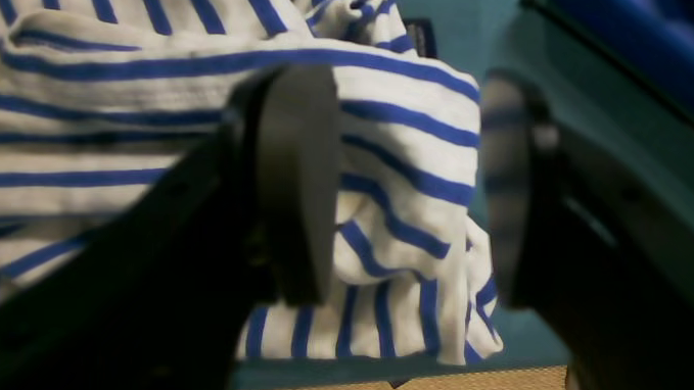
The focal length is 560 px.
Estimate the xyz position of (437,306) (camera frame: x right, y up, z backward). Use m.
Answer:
(0.033, -0.040, -0.204)

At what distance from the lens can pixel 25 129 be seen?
22.1 cm

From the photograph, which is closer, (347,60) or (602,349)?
(602,349)

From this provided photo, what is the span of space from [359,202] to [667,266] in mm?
137

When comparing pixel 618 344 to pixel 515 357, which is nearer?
pixel 618 344

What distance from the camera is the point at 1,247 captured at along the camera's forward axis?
0.231 m

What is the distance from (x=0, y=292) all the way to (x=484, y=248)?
187 mm

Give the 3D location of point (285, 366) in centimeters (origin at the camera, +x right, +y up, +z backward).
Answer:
(-2.3, -6.8, -23.6)

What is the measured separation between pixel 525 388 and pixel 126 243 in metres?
1.040

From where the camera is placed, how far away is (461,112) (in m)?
0.172

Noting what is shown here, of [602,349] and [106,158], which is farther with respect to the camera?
[106,158]

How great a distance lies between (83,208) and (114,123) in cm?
3.5

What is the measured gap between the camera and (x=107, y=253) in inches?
2.93

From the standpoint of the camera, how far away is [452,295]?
0.201 m

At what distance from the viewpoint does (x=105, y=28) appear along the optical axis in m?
0.216

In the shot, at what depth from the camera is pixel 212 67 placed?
0.199 m

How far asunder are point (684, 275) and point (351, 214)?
14.3 cm

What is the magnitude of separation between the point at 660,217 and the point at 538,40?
16.7 cm

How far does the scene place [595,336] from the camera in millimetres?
78

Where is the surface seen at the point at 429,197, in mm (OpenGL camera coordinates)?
(26, -1, -171)

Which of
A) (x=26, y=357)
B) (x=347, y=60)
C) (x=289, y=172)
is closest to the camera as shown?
(x=26, y=357)

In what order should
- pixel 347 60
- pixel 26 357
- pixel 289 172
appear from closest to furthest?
pixel 26 357
pixel 289 172
pixel 347 60

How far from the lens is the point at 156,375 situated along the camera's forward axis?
7.5 centimetres
